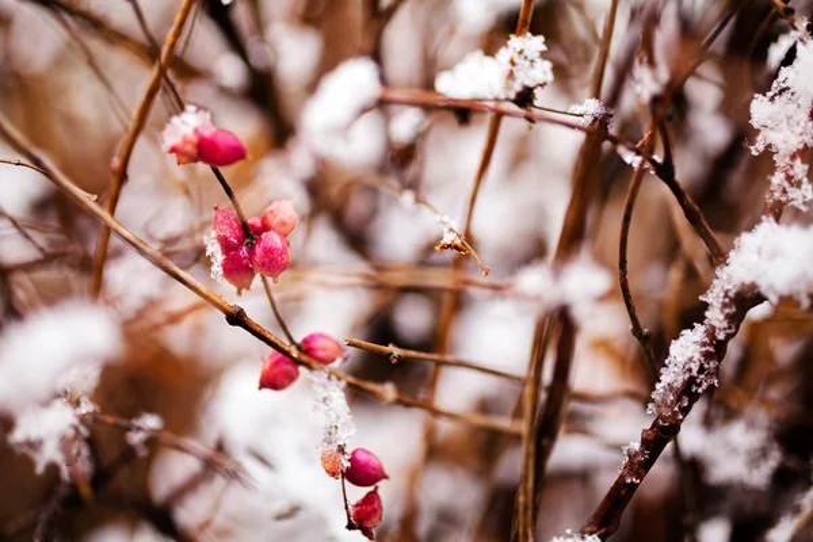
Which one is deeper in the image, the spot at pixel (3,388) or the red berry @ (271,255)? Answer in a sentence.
The spot at pixel (3,388) is more distant.
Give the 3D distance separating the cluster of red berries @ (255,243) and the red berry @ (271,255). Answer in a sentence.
That's roughly 0.4 cm.
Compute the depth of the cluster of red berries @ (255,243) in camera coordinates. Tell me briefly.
Close to 11.4 cm.
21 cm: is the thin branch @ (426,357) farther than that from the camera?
No
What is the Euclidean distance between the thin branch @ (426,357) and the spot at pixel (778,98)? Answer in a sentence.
The distance is about 5.8 cm.
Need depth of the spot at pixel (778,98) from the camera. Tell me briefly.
10.5 cm from the camera.
